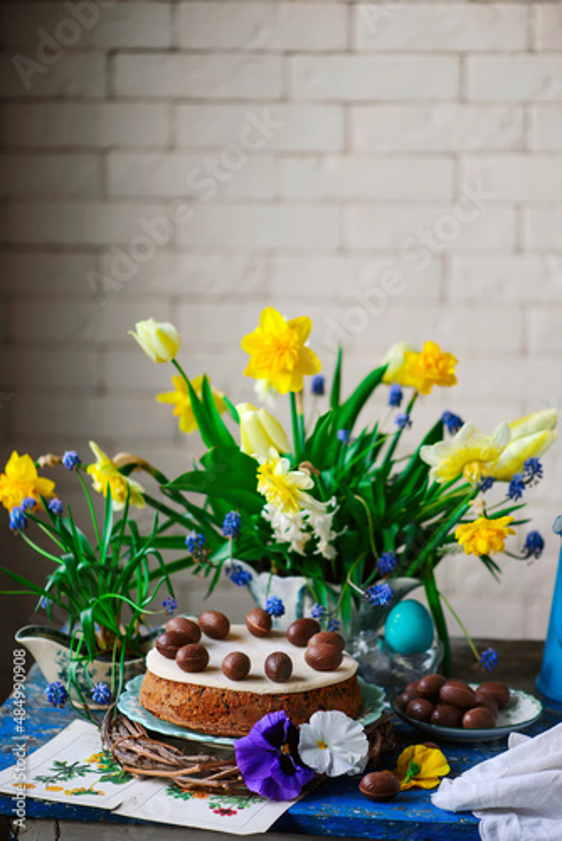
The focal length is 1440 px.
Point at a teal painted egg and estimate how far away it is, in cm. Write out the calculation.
Position in the image: (409, 628)
Opposite edges: (406, 653), (411, 599)
Span in the image = √((411 − 406)² + (653 − 599)²) = 54 px
Actual span ≈ 5.6 cm
Depth = focal length × actual span ÷ span in the image = 1440 × 5.6 ÷ 54 = 149.3 cm
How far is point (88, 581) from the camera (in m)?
1.472
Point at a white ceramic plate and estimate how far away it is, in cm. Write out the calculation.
Position in the image: (192, 735)
Opposite edges: (121, 712), (381, 708)
Span in the image = √((381 − 121)² + (712 − 708)²) = 260 px
Actual span ≈ 24.2 cm
Depth = focal length × actual span ÷ span in the image = 1440 × 24.2 ÷ 260 = 134.0 cm
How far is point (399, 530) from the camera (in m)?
1.529
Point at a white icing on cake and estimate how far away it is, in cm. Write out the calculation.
Position in the image: (258, 665)
Opposite edges: (147, 660), (355, 670)
Span in the image = √((355 − 147)² + (670 − 660)²) = 208 px
Actual span ≈ 19.1 cm
Depth = focal length × actual span ÷ span in the image = 1440 × 19.1 ÷ 208 = 132.2 cm
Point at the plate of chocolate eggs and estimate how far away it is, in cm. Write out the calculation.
Position in the image: (465, 708)
Opposite edges: (392, 703), (540, 714)
Span in the image = √((540 − 392)² + (714 − 703)²) = 148 px
Actual span ≈ 14.4 cm
Depth = focal length × actual span ÷ span in the image = 1440 × 14.4 ÷ 148 = 140.1 cm
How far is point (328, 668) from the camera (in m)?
1.313
